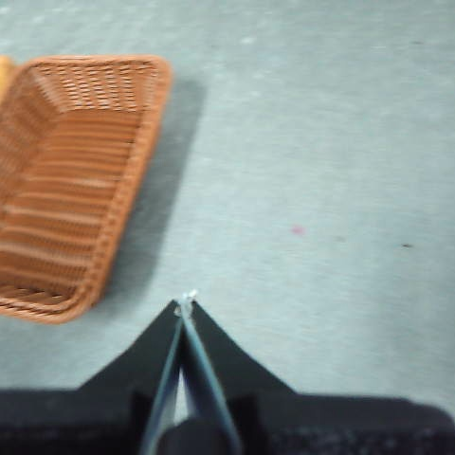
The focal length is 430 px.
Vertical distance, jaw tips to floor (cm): 23.6
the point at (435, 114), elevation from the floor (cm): 0.0
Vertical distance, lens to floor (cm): 36.3
